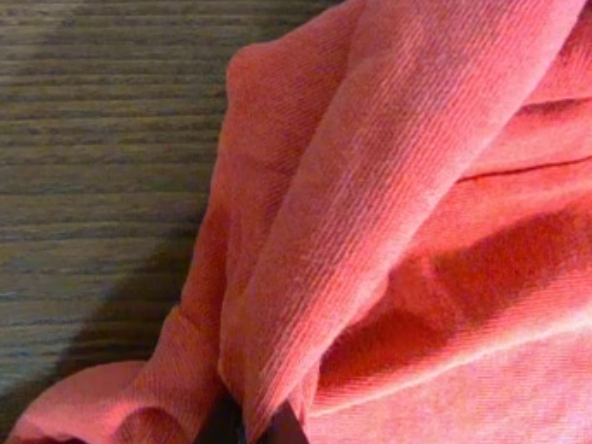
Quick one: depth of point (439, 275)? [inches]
5.0 inches.
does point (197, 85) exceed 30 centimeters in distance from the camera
No.
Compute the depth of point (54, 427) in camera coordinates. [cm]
11.6 centimeters.
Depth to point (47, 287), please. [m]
0.127 meters.
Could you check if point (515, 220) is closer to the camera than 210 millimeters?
Yes.
